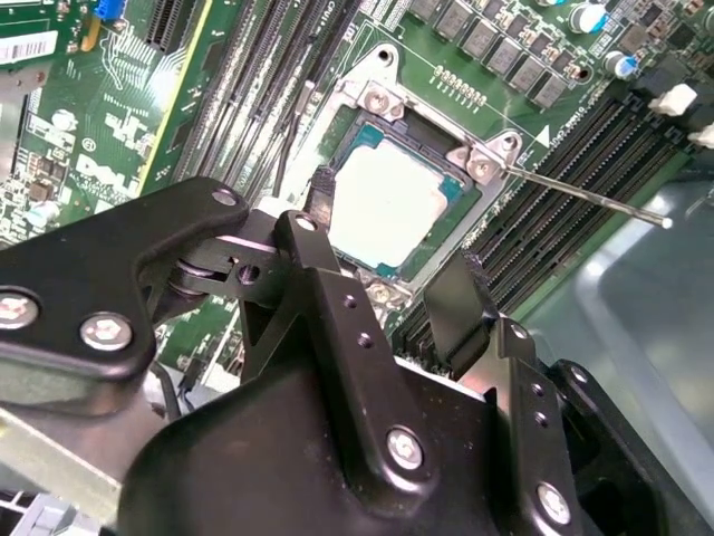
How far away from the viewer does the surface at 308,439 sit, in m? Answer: 0.063 meters.
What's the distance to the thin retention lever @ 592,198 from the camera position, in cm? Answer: 12.6 centimeters.
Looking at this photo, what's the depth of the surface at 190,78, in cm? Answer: 13.2 centimeters.
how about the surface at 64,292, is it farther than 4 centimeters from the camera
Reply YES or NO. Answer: YES.
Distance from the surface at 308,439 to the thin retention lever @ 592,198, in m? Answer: 0.108 meters.
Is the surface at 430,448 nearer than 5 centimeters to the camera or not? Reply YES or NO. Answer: NO.
